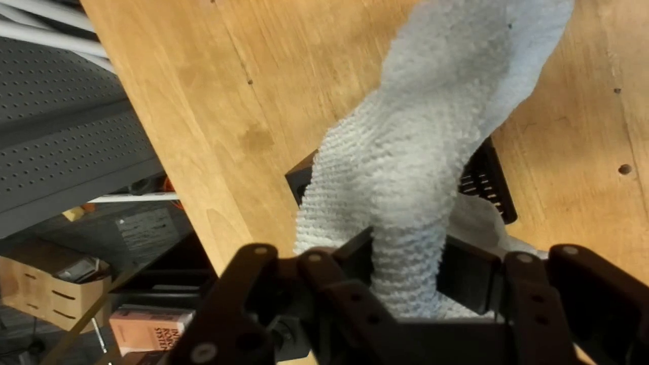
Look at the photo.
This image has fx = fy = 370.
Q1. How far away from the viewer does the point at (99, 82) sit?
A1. 1.007 metres

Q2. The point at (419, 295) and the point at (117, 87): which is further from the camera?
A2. the point at (117, 87)

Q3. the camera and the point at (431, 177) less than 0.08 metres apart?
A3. no

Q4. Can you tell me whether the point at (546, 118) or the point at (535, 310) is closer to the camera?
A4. the point at (535, 310)

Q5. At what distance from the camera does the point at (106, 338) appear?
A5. 1.921 metres

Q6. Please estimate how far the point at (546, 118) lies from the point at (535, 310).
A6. 0.291 metres

